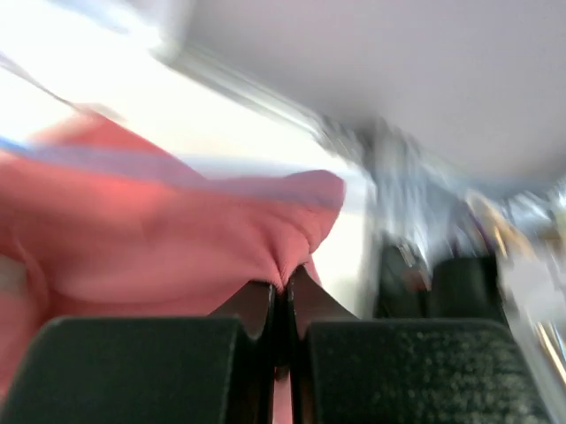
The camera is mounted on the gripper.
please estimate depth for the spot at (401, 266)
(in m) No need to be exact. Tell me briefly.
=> The spot at (401, 266) sits 0.44 metres from the camera.
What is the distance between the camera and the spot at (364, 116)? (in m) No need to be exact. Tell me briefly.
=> The estimated depth of the spot at (364, 116) from the camera is 0.55 metres.
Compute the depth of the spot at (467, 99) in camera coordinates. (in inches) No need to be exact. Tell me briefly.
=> The distance from the camera to the spot at (467, 99) is 20 inches.
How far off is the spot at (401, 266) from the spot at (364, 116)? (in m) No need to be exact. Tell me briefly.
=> Taking depth into account, the spot at (364, 116) and the spot at (401, 266) are 0.25 metres apart.
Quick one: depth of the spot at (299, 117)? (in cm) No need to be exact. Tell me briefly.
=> Looking through the camera, the spot at (299, 117) is about 51 centimetres away.
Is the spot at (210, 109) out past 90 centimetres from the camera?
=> nope
